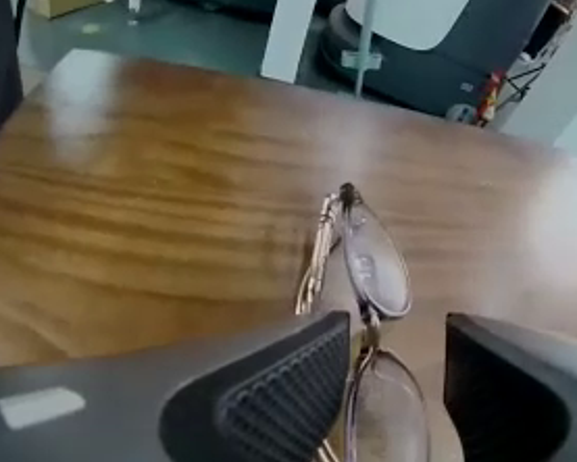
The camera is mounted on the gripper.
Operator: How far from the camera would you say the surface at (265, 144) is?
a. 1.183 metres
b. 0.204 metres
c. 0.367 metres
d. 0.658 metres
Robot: b.
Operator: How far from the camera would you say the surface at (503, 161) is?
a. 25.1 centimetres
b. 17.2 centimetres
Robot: a.
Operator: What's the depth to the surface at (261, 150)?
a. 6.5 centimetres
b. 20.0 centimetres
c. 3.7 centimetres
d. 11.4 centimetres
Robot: b.
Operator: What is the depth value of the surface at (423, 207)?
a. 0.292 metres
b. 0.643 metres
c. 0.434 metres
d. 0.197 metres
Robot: d.
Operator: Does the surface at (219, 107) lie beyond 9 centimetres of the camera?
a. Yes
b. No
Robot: a.
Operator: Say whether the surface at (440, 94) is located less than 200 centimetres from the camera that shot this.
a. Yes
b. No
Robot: a.
